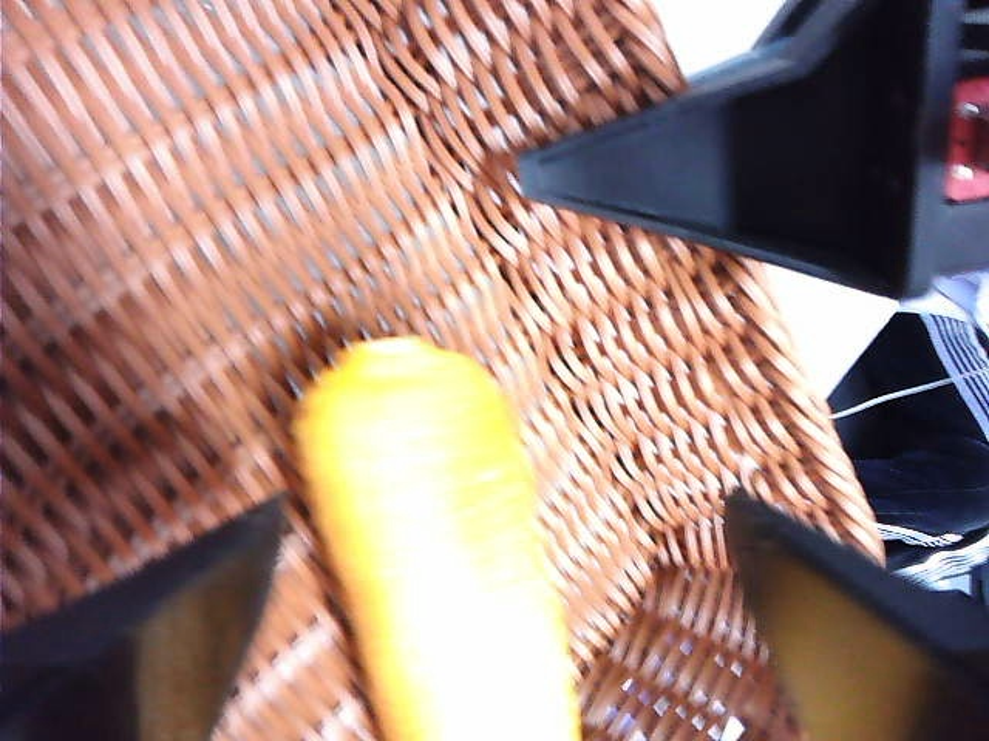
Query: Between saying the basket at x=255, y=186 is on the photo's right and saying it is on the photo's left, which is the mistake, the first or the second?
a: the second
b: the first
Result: b: the first
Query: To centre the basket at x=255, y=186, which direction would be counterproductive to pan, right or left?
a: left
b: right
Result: b: right
